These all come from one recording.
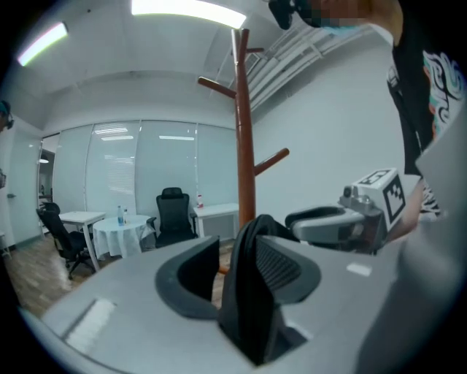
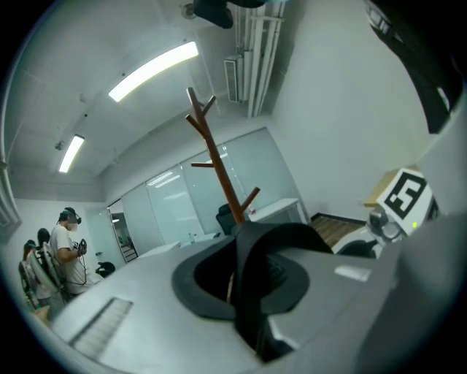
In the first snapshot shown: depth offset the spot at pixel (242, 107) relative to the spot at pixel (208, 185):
-1.85 m
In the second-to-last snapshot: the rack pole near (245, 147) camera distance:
0.19 m
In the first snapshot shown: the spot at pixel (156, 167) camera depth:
1.63 m
